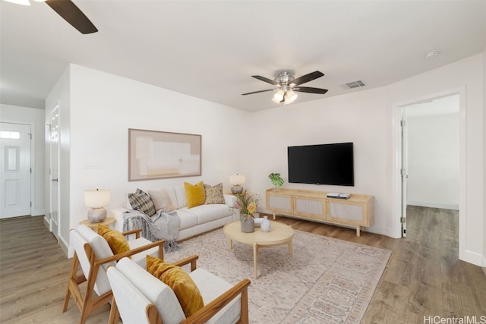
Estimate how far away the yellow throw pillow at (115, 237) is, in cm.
192.9
